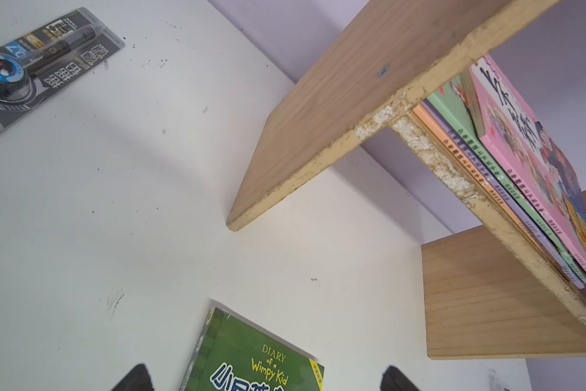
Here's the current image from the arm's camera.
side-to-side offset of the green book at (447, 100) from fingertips Right 11.1 cm.
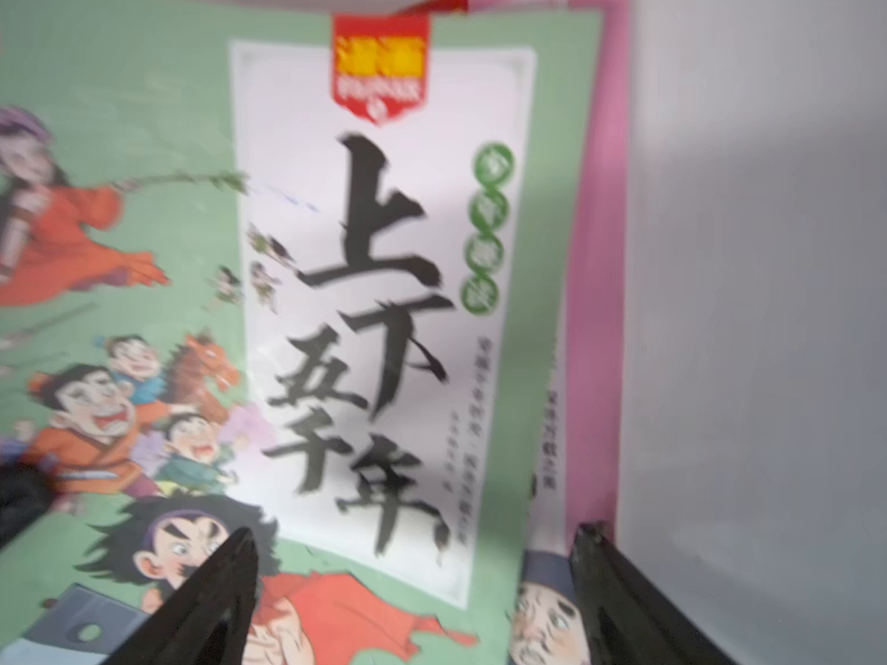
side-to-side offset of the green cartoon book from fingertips Left 5.4 cm.
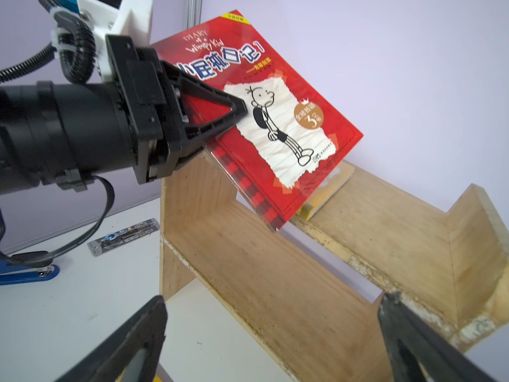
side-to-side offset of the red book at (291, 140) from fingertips Right 2.0 cm.
